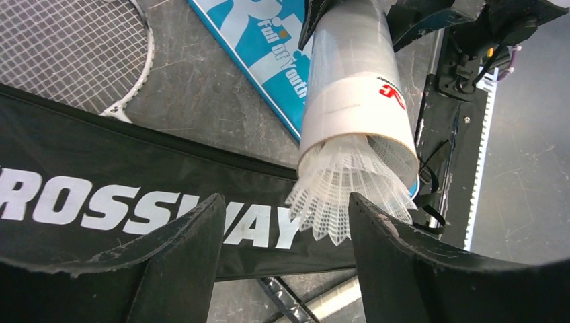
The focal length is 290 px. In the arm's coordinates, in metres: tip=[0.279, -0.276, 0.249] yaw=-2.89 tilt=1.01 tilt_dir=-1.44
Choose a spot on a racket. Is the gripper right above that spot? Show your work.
Racket: at (78, 43)
Where the gripper would land: (256, 197)
Error right in the image ≈ -0.211 m
Error up in the image ≈ 0.183 m
Image right, in the arm's axes = (cos(yaw), sin(yaw)) = (cos(-2.89), sin(-2.89)) = (-0.969, -0.249)
Image up, in the arm's axes = (-sin(yaw), cos(yaw)) = (0.249, -0.969)
Move = error right * image right + error up * image up = -0.211 * (-0.969, -0.249) + 0.183 * (0.249, -0.969) = (0.250, -0.125) m
Goal = tip + move = (0.279, -0.276) + (0.250, -0.125) = (0.529, -0.401) m
Distance to move = sqrt(0.250^2 + (-0.125)^2) = 0.280 m
Lined up (within 0.02 m)? 0.280 >= 0.02, so no
